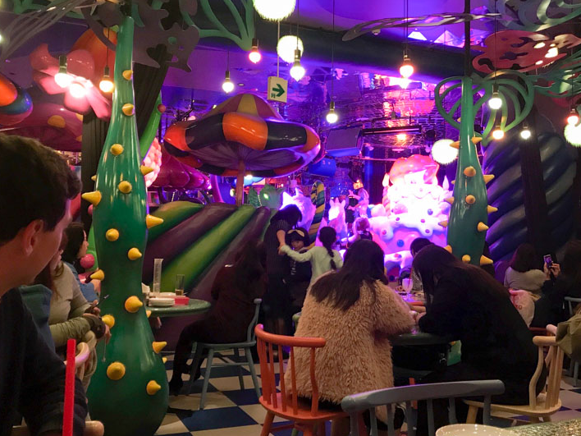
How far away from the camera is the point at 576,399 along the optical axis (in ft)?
15.9

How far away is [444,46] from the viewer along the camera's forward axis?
8.30 meters

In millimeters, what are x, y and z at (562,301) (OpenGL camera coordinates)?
(2667, -820, -5495)

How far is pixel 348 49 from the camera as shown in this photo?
758 centimetres

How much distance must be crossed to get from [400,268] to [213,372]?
12.1 ft

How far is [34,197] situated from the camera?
1020 millimetres

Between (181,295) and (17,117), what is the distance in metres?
2.74

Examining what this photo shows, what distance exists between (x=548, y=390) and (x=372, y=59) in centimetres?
572

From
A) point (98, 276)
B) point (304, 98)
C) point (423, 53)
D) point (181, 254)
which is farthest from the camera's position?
point (304, 98)

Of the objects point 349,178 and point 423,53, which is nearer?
point 423,53

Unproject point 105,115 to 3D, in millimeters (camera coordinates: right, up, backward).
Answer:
(-1454, 807, -4483)

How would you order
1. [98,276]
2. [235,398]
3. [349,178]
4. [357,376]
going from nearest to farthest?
[357,376], [98,276], [235,398], [349,178]

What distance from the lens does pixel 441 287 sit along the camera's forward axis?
10.2 ft

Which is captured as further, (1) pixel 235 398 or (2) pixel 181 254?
(2) pixel 181 254

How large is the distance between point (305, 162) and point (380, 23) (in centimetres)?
291

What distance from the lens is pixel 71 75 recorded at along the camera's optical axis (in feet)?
15.1

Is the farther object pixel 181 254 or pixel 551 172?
pixel 551 172

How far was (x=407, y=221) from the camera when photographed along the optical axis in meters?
8.51

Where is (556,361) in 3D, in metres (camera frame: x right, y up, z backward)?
(1.37, -0.74, -2.88)

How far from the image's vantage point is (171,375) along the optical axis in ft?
17.3

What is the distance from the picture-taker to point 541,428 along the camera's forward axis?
1526 millimetres

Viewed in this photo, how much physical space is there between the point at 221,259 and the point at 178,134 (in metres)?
1.92

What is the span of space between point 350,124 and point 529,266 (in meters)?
8.65
